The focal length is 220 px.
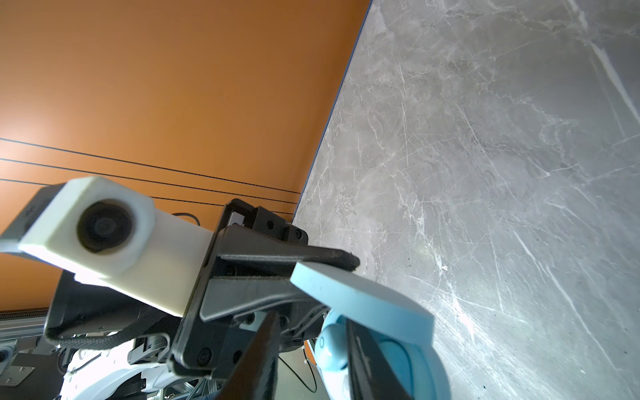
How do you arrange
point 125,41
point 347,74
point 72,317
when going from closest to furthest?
point 72,317 → point 125,41 → point 347,74

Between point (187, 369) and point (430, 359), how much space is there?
11.4 cm

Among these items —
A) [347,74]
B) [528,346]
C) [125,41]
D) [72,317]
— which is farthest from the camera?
[347,74]

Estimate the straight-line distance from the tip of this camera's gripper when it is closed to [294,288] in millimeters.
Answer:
14

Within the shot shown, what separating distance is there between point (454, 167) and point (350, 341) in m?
0.319

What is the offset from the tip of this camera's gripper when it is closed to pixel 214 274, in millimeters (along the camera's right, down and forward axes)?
(-55, -7, 34)

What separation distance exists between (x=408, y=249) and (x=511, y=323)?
14.0 cm

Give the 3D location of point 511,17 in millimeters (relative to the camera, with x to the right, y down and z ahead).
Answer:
(258, -213, 291)

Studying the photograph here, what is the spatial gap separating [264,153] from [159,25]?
311 mm

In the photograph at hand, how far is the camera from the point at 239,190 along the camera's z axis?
62.7cm

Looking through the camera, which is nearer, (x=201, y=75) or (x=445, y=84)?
(x=445, y=84)

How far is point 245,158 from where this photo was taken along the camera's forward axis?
1.946ft

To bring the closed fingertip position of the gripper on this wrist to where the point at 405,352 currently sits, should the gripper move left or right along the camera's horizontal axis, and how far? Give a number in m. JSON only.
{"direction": "right", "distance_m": 0.033}

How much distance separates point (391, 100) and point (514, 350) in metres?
0.384

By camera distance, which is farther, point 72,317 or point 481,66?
point 481,66

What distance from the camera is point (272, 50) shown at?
51.6cm

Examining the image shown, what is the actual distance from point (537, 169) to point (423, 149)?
14.1 centimetres

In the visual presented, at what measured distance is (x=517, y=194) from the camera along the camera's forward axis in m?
0.261

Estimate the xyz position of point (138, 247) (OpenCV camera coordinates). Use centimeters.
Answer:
(-8.2, 2.4, 10.6)

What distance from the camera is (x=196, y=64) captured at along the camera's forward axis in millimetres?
464

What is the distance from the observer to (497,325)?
259mm

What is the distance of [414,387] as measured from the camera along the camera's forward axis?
7.3 centimetres

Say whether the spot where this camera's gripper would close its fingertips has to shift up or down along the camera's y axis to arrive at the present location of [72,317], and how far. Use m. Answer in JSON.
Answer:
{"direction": "down", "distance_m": 0.023}

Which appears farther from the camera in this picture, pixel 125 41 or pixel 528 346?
pixel 125 41

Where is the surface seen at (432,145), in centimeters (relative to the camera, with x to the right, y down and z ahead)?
(18.9, -7.1, 35.3)

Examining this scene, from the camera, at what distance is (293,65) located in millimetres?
551

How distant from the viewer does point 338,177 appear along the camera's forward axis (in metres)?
0.527
